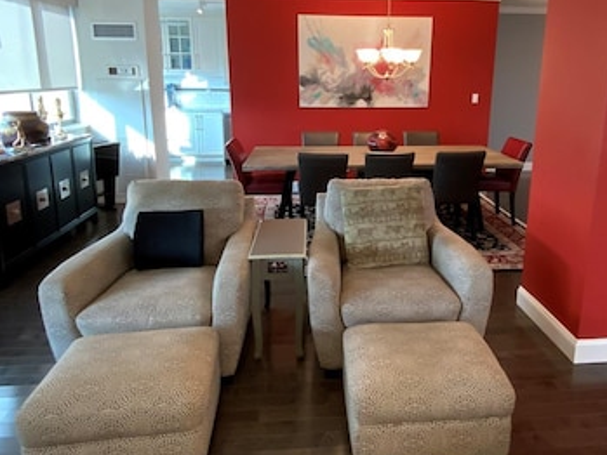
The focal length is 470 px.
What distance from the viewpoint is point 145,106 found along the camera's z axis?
217 inches

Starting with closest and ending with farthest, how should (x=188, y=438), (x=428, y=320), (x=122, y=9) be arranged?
(x=188, y=438), (x=428, y=320), (x=122, y=9)

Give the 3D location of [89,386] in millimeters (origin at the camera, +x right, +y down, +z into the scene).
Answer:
(-741, 544, 1824)

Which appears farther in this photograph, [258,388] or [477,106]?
[477,106]

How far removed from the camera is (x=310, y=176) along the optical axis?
3.90 m

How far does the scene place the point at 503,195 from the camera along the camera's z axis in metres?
5.67

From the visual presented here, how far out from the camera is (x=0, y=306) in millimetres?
3343

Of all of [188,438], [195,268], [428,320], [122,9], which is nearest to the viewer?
[188,438]

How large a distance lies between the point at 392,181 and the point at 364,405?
141 cm

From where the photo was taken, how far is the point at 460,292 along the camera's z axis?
227cm

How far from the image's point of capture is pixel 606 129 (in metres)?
2.06

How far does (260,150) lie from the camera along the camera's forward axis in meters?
4.96

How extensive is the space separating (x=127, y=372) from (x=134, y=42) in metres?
4.53

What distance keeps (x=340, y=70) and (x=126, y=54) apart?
2.51 meters

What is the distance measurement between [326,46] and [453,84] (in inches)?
68.2

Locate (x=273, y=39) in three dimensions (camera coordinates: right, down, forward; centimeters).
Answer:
(-35, -234, 554)

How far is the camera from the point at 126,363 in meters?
1.92

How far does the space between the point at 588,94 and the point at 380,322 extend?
5.05ft

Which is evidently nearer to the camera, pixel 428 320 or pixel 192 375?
pixel 192 375

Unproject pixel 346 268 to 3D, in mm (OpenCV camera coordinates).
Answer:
(257, 211, 2624)

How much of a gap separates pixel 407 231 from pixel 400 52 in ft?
7.74

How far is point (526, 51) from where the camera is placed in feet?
23.2

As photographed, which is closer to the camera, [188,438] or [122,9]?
[188,438]
